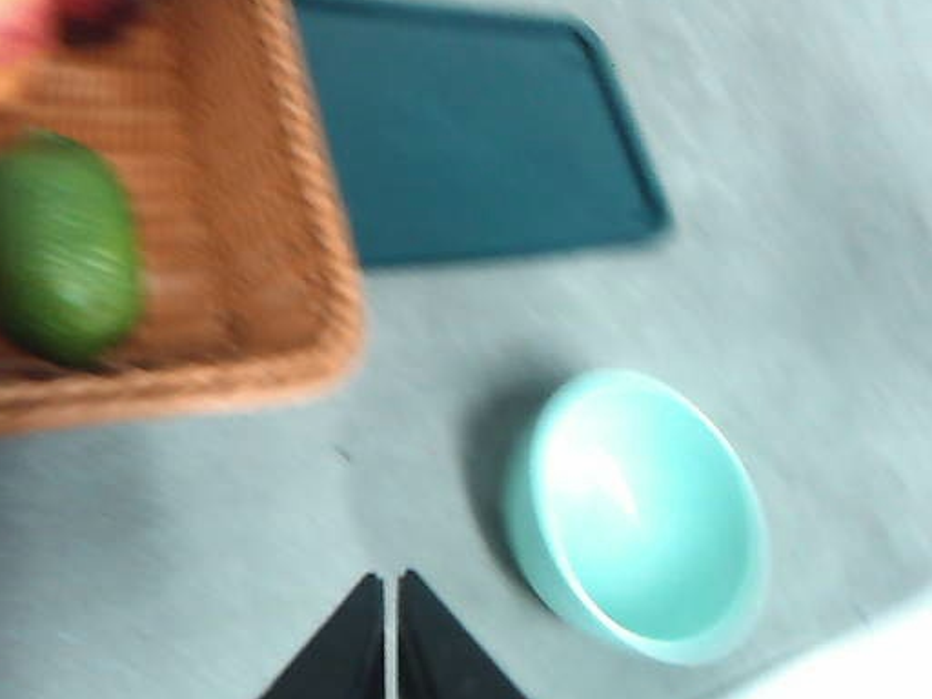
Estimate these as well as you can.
[request] Between saying the brown wicker basket at pixel column 199, row 104 is on the photo's right and saying it is on the photo's left, which is the mistake, the second or the first?
1. the second 2. the first
[reply] 2
[request] Bucketing x into two bins where bin 0 is the left half, which does the bowl at pixel column 630, row 501 fall in, column 1 or column 0?
1. column 0 2. column 1
[reply] 2
